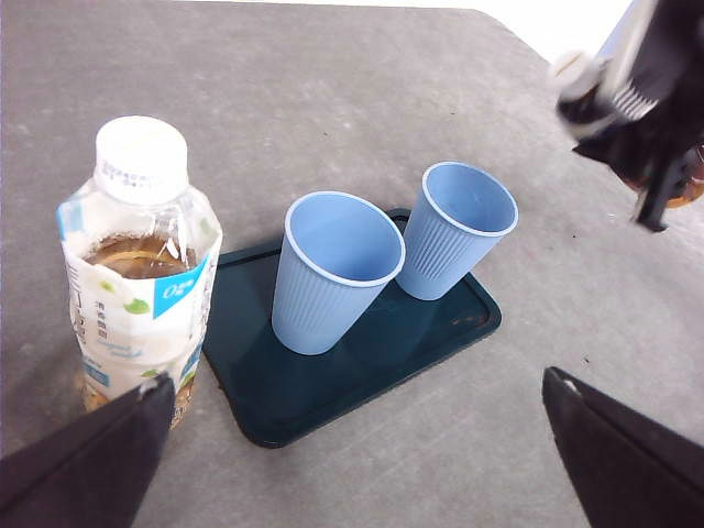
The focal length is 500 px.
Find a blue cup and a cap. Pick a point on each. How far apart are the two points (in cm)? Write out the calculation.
Blue cup: at (343, 250), depth ~ 38.4 cm
Cap: at (140, 151), depth ~ 17.6 cm
Difference in the image plane ~ 7.0 cm
Depth difference = 38.4 - 17.6 = 20.8 cm
Straight-line distance = sqrt(difference in the image plane**2 + depth difference**2) = sqrt(7.0**2 + 20.8**2) = 21.9 cm
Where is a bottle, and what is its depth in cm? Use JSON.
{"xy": [140, 233], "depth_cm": 19.1}
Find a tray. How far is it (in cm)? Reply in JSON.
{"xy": [284, 393], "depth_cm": 36.4}
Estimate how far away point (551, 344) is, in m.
0.492
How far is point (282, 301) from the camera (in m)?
0.354
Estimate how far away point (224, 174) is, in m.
0.496
